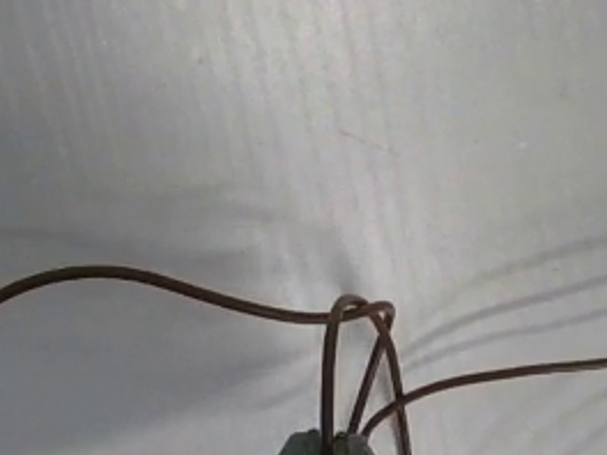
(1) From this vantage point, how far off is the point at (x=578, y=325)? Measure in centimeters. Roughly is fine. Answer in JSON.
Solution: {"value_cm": 18}
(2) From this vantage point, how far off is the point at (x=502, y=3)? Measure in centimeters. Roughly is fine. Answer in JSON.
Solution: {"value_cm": 16}
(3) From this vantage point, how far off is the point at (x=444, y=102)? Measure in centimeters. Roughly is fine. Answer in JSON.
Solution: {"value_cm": 16}
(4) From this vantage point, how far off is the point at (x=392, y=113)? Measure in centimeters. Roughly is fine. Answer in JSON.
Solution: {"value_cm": 16}
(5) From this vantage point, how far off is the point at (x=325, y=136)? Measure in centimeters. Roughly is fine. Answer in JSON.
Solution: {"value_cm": 15}
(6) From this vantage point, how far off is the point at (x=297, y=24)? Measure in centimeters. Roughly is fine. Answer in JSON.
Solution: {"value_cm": 15}
